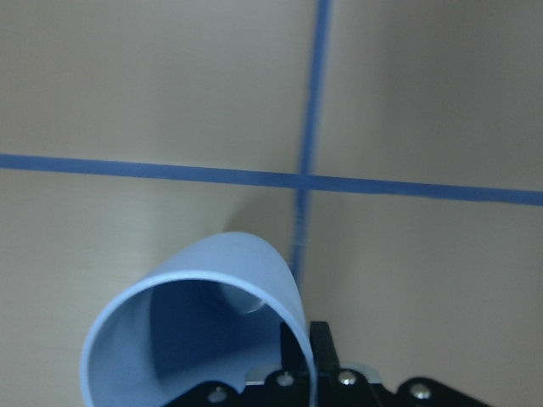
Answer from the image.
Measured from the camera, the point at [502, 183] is 271 millimetres away.
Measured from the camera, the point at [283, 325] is 155 millimetres away.
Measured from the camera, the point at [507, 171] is 270 millimetres away.
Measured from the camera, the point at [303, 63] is 262 millimetres away.
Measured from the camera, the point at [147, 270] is 273 millimetres away.
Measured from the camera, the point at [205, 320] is 229 millimetres away.
